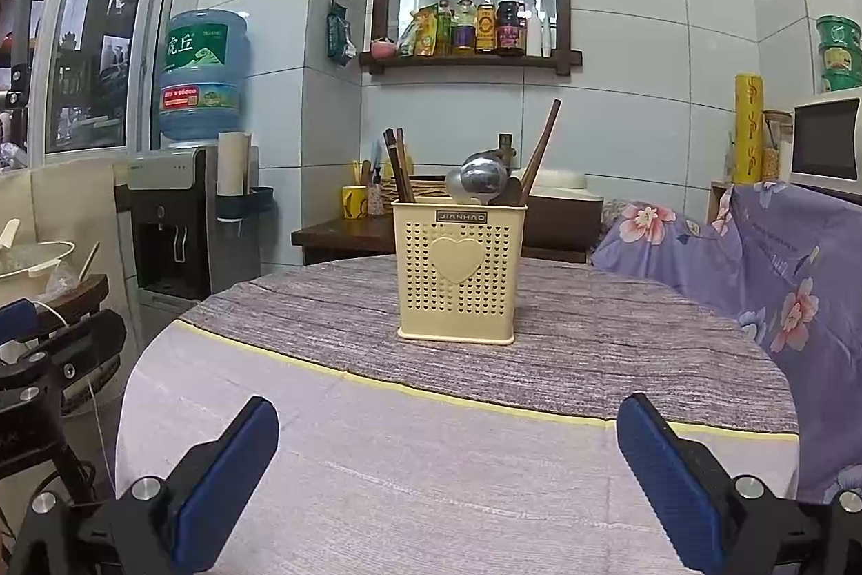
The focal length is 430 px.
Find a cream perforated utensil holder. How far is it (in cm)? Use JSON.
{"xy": [455, 254], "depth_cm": 45.2}
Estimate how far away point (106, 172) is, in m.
0.925
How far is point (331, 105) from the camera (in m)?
1.280
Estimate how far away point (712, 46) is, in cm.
113.3
